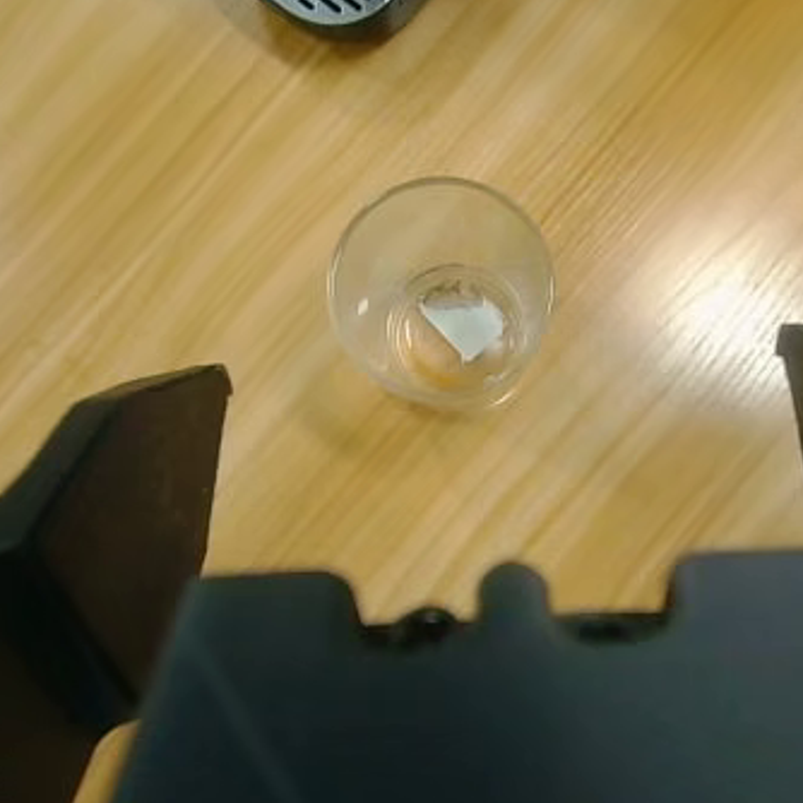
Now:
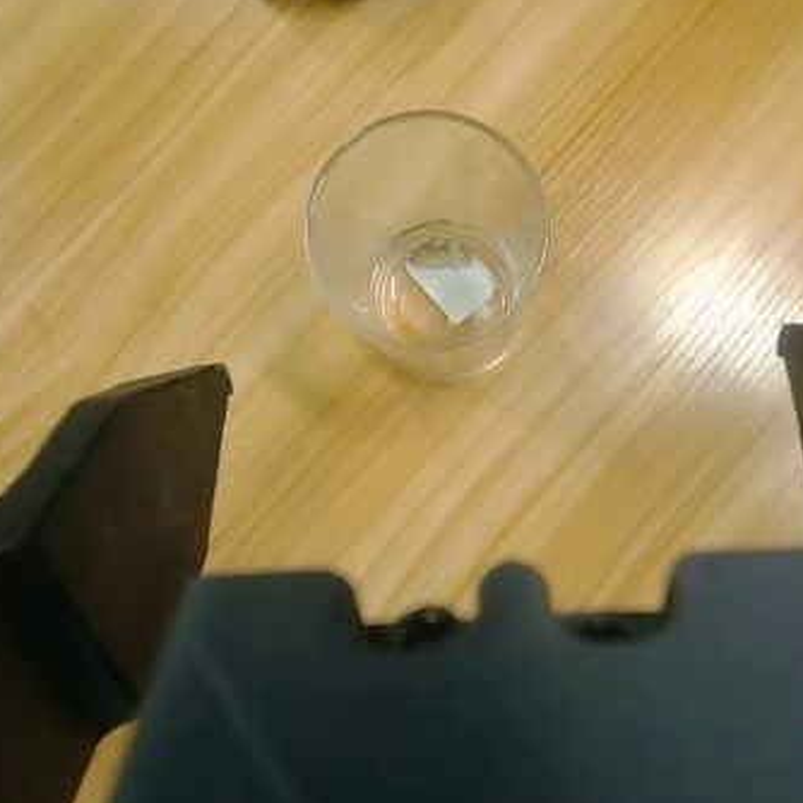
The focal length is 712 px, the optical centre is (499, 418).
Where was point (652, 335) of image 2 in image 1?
[655, 366]
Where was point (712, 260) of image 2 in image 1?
[711, 292]
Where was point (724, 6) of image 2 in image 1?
[717, 48]
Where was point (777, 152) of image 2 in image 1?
[771, 188]
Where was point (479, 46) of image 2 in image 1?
[484, 95]
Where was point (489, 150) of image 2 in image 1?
[496, 207]
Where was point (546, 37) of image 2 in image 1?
[548, 84]
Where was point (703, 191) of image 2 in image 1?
[700, 227]
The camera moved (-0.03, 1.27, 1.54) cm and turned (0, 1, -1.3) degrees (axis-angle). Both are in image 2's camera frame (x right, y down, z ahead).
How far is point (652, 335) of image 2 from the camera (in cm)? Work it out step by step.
Same point in image 1: (655, 366)
Lens distortion: small
Corrected for the turn = (655, 366) rotated by (0, -1, 1.3) degrees = (643, 370)
Parallax in y = 370 - 335 = 35 px
Pixels from centre = 370 - 418 = -48 px
Depth = (focal length * move down - pixels from centre * move ahead) / parallax = (712 * 1.27 - (-48) * 1.54) / 35 = (904.24 - (-73.92)) / 35 = 978.16 / 35 = 27.9 cm
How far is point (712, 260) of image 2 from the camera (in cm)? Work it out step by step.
Same point in image 1: (711, 292)
Lens distortion: small
Corrected for the turn = (711, 292) rotated by (0, -1, 1.3) degrees = (700, 297)
Parallax in y = 297 - 260 = 37 px
Pixels from centre = 297 - 418 = -121 px
Depth = (focal length * move down - pixels from centre * move ahead) / parallax = (712 * 1.27 - (-121) * 1.54) / 37 = (904.24 - (-186.34)) / 37 = 1090.58 / 37 = 29.5 cm
